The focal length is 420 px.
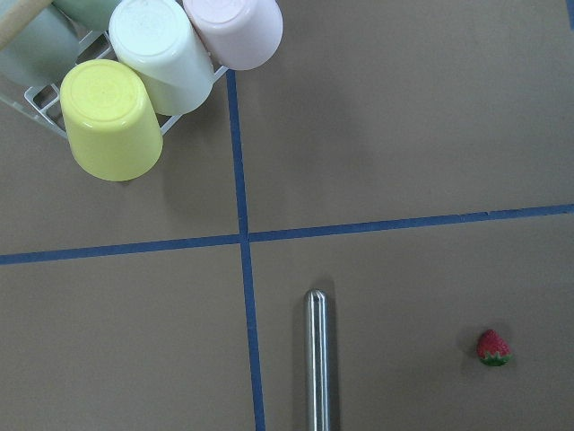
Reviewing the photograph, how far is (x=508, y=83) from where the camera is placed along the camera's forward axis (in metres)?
0.469

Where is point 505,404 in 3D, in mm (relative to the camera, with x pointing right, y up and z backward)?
(228, -195, -436)

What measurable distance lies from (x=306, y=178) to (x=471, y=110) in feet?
0.657

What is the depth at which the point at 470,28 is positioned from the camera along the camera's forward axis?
0.474 meters

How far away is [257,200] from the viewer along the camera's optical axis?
0.444 metres

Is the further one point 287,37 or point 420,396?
point 287,37

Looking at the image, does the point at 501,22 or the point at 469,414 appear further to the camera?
the point at 501,22

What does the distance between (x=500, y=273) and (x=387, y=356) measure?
153mm

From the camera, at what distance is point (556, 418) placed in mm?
436

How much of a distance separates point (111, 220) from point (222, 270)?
0.418 ft

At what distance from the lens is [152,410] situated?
1.376 ft

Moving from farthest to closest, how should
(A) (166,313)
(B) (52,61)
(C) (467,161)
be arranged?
1. (C) (467,161)
2. (A) (166,313)
3. (B) (52,61)

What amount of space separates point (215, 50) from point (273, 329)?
10.68 inches

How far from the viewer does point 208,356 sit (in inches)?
16.81

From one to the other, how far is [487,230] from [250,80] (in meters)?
0.305

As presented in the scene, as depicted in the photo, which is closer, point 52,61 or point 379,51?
point 52,61

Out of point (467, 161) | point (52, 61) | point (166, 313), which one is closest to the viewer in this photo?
point (52, 61)

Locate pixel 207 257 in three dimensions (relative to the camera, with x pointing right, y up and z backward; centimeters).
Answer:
(-8.3, -4.1, -43.6)

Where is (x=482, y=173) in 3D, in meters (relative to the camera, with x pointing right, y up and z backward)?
(0.215, 0.049, -0.458)

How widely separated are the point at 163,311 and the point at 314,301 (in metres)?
0.155

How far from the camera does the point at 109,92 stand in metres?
0.291

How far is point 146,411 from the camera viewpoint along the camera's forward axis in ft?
1.375

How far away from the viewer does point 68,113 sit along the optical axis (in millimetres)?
286
